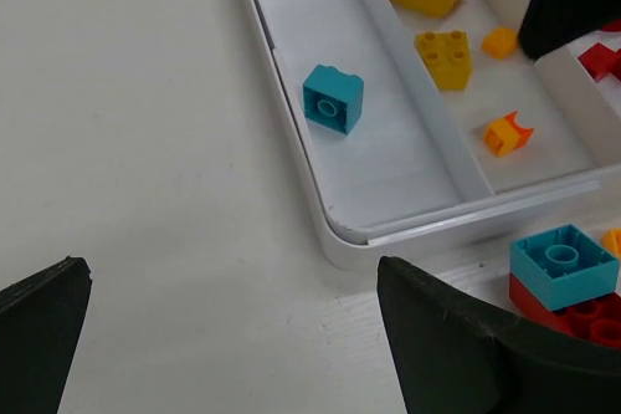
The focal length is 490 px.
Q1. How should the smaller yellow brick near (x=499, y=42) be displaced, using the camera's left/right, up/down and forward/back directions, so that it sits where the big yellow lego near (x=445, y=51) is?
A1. Left: 3.9 centimeters, down: 0.9 centimeters, back: 1.0 centimeters.

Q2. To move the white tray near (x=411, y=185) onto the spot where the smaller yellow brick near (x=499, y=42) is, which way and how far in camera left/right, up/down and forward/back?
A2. Right: 6.7 centimeters, up: 9.4 centimeters, forward: 2.7 centimeters.

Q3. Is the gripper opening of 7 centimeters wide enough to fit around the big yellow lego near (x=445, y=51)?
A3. Yep.

